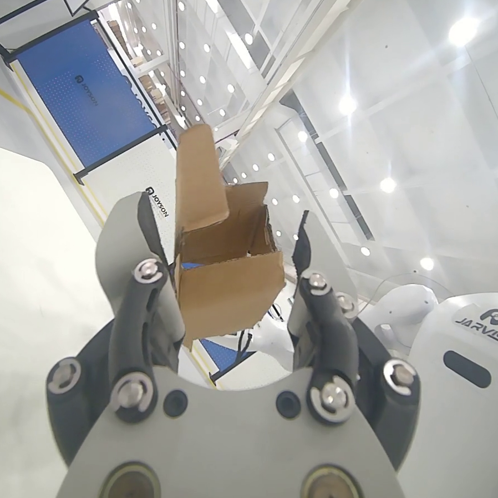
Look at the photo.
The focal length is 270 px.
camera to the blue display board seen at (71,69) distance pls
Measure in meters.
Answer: 2.83 meters
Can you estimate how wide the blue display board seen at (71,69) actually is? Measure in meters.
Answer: 0.87 meters
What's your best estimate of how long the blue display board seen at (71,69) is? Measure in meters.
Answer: 1.45 meters
